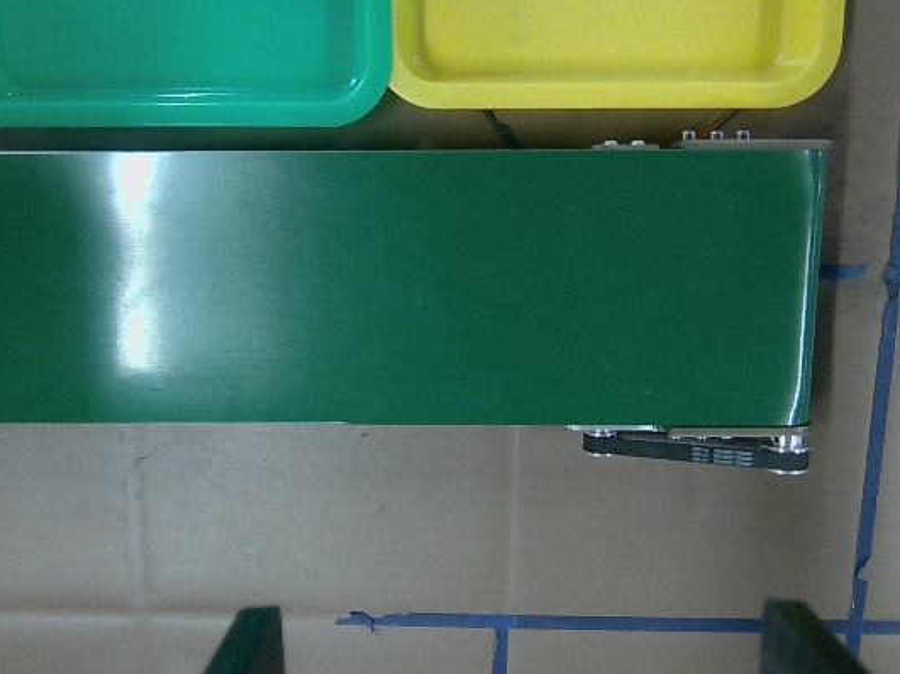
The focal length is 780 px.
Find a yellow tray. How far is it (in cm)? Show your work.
Pixel: (514, 19)
Opposite edges: (395, 19), (841, 19)
Span in the image = 841 - 395 = 446 px
True span ≈ 25.1 cm
Depth = focal length × true span / span in the image = 780 × 25.1 / 446 = 43.9 cm
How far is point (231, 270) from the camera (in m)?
0.42
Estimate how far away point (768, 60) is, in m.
0.47
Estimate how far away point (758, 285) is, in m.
0.42
